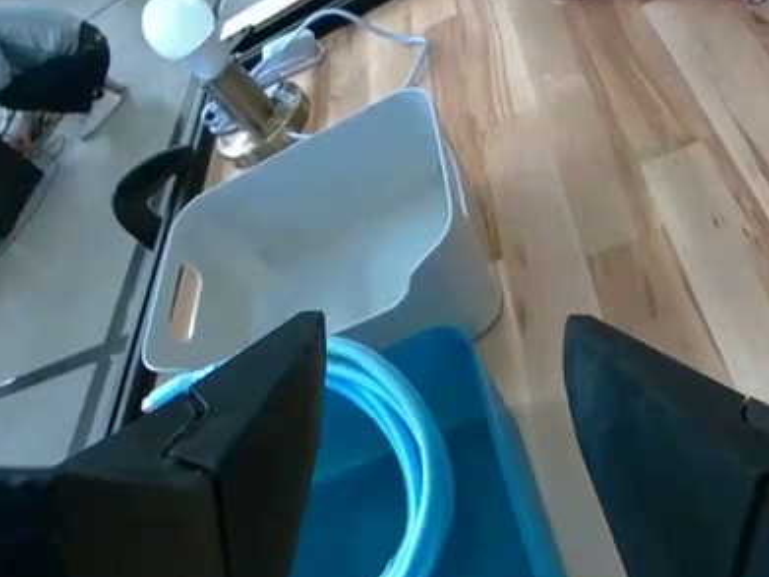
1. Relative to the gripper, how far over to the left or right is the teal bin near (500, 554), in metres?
0.034 metres to the right
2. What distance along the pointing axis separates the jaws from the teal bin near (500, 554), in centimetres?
11.6 centimetres
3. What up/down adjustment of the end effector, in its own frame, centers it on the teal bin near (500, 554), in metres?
0.166 metres down
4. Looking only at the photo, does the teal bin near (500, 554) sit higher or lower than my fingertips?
lower
